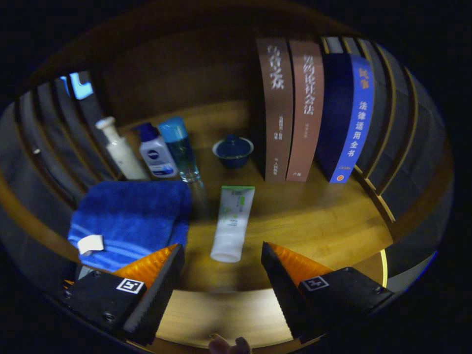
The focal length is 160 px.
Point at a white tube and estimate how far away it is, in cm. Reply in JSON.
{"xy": [232, 223], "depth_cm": 21.8}
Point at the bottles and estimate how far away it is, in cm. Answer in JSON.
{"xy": [155, 152], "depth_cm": 27.4}
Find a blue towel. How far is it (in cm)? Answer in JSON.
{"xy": [133, 221], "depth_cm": 17.5}
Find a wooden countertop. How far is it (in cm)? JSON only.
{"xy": [322, 221], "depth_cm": 20.1}
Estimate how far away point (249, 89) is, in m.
0.278
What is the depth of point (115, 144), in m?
0.232
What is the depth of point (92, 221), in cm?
16.8
